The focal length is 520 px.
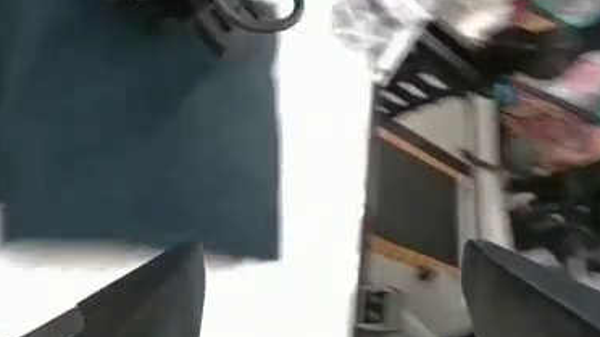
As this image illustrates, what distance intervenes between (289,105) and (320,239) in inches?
6.24

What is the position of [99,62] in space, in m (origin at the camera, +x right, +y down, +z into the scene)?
(-0.153, -0.081, 0.393)

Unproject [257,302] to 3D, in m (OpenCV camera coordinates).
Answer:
(-0.043, 0.132, 0.512)

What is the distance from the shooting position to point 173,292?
0.085 m

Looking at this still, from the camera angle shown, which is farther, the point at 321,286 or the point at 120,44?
the point at 321,286

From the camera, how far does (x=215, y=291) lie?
481 millimetres

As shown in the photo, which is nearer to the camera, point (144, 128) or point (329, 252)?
point (144, 128)

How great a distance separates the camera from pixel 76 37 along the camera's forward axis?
1.256ft

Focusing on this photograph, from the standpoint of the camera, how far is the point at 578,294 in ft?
0.262

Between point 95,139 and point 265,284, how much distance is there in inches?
8.98

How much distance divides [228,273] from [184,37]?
221 mm

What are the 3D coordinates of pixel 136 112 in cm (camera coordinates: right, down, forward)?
(-13.1, -4.5, 41.3)

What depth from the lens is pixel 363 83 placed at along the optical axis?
2.371 feet

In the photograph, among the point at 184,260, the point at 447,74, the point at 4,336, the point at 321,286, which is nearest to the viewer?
the point at 184,260

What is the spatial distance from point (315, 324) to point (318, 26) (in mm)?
375

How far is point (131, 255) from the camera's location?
0.434m

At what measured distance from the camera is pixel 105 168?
1.282 ft

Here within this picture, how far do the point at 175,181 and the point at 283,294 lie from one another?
0.179 m

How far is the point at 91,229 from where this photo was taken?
37.7 cm

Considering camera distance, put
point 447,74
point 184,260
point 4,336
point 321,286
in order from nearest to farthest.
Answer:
point 184,260, point 4,336, point 321,286, point 447,74

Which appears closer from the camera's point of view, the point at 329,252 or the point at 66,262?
the point at 66,262

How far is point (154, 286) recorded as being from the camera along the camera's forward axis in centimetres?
8.2

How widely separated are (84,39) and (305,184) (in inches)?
11.47
